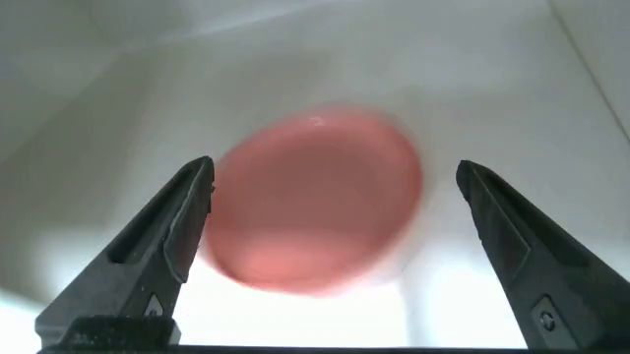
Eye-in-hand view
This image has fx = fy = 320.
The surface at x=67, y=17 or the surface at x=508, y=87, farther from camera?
surface at x=67, y=17
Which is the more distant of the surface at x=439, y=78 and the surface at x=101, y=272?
surface at x=439, y=78
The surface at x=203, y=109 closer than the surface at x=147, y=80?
yes
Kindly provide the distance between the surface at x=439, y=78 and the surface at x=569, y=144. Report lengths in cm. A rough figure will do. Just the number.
14
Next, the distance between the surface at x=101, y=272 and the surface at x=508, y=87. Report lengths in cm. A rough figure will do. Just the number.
33
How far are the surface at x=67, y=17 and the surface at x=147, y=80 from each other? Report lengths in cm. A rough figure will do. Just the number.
20
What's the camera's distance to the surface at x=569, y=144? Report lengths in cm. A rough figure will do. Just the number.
24
